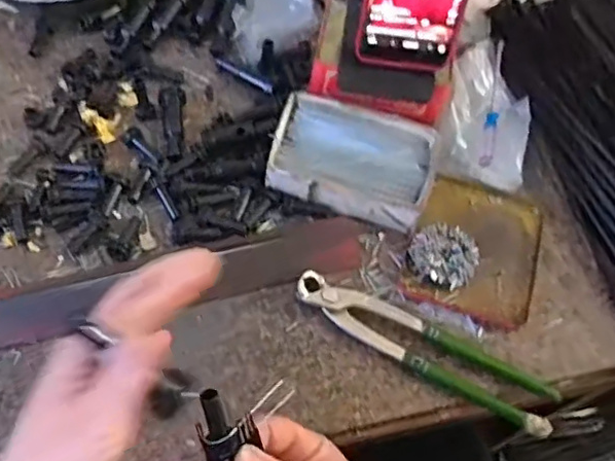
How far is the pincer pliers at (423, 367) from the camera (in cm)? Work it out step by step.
Opposite edges: (297, 290), (552, 423)
True size across the line of sight ≈ 21.3 cm
Size in the image = √((552 - 297)² + (423 - 290)²) = 288 px
Focal length ≈ 620 px
Depth = focal length · true size / size in the image = 620 · 21.3 / 288 = 45.9 cm
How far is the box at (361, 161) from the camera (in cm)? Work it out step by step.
Opposite edges: (274, 136), (430, 183)
True size across the line of sight ≈ 13.5 cm
Size in the image = √((430 - 274)² + (183 - 136)²) = 163 px
Depth = focal length · true size / size in the image = 620 · 13.5 / 163 = 51.3 cm
